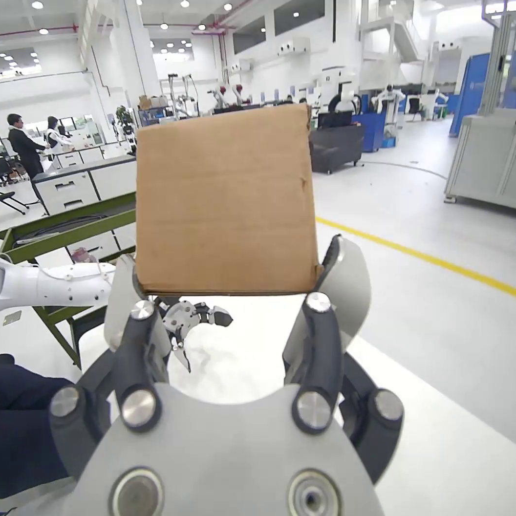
**From this photo, how wide is the carton (m)?**
The carton is approximately 0.077 meters in width.

